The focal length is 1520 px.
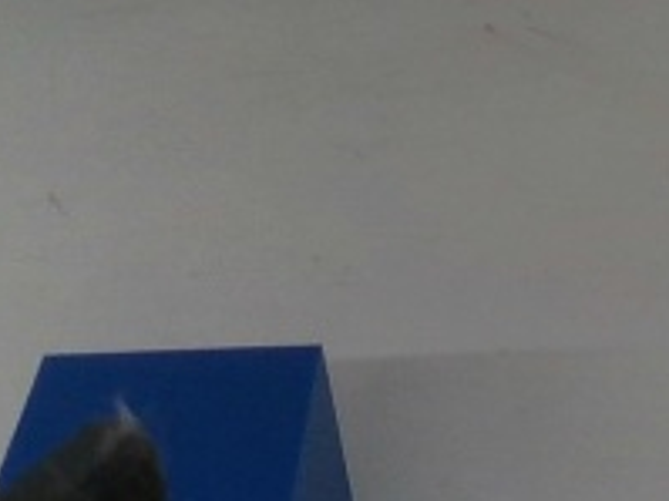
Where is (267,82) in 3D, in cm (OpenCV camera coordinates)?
(-2.0, -4.9, 44.5)

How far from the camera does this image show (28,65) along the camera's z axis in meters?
0.47

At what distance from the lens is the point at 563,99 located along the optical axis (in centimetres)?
42.2

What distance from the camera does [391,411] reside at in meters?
0.35

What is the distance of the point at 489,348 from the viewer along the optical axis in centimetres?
35.5

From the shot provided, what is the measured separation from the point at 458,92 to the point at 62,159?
0.11m

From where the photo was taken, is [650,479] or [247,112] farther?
[247,112]

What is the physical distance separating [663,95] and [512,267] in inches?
3.08

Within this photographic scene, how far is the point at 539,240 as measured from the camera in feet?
1.25

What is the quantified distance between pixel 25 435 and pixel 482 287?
5.05 inches

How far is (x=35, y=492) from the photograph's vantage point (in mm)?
105

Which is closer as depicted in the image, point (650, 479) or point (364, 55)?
point (650, 479)

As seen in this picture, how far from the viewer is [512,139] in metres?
0.41

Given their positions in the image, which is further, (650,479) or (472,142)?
(472,142)

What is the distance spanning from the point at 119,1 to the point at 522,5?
0.13 m

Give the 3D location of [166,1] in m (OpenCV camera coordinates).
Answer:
(-0.052, -0.078, 0.484)

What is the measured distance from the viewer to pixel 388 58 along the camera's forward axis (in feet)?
1.46

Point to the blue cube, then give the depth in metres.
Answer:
(230, 489), 0.264 metres
